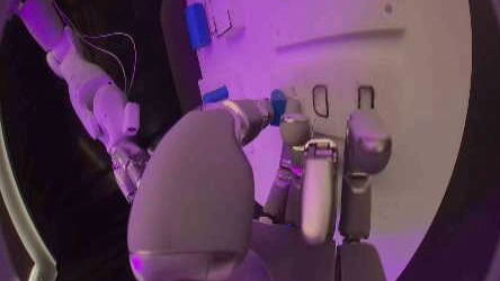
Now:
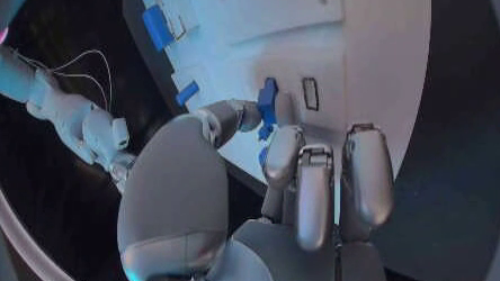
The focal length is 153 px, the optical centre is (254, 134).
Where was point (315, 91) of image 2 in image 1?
[372, 101]
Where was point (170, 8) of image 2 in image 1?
[219, 4]
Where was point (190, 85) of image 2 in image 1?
[219, 90]
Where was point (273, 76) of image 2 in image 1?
[323, 84]
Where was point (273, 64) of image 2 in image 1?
[326, 70]
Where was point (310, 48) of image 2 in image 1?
[369, 56]
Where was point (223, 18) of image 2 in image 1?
[278, 17]
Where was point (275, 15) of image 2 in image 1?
[338, 17]
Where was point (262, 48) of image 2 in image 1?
[316, 53]
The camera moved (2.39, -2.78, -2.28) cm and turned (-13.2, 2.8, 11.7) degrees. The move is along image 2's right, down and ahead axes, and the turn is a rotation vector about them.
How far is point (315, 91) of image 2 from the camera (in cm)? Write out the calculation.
In image 1: (372, 101)
Lens distortion: too large to triangulate
Depth by eye ≈ 10.6 cm
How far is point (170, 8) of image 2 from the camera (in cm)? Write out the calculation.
In image 1: (219, 4)
Lens distortion: too large to triangulate
Depth by eye ≈ 14.8 cm
